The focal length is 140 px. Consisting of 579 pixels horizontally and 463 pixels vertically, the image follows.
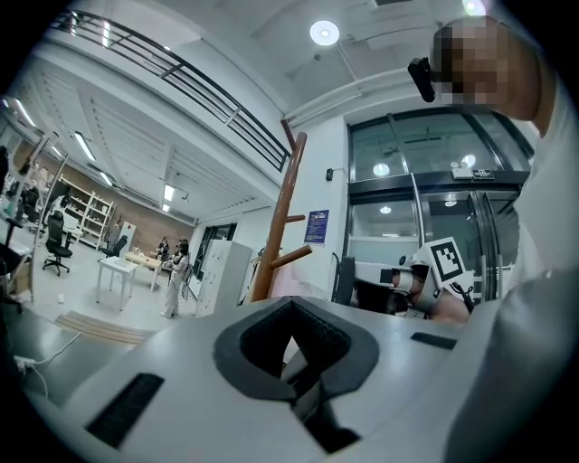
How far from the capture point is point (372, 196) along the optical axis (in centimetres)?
179.1

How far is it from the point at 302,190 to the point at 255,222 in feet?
3.887

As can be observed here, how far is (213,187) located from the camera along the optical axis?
2.780m

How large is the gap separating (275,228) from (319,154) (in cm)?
249.6

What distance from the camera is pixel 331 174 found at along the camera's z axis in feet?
6.180

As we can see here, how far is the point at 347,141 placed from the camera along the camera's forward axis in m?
2.289

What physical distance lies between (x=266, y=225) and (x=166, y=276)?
4.244 metres

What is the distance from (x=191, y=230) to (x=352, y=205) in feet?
21.667

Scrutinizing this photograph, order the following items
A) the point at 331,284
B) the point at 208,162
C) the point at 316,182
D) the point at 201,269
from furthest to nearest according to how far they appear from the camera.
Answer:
the point at 201,269
the point at 316,182
the point at 208,162
the point at 331,284

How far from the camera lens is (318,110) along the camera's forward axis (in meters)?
2.457

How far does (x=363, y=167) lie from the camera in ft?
6.896

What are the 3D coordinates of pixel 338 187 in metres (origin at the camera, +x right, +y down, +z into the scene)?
(0.680, -0.601, 1.782)

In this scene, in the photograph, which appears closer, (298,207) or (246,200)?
(298,207)

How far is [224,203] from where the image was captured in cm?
349.6

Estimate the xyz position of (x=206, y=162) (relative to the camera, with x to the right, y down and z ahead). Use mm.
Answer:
(-1096, -911, 1536)

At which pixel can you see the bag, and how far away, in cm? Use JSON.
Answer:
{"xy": [370, 292], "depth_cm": 17.6}

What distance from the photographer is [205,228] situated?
582.0cm

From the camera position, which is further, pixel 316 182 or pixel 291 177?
pixel 316 182
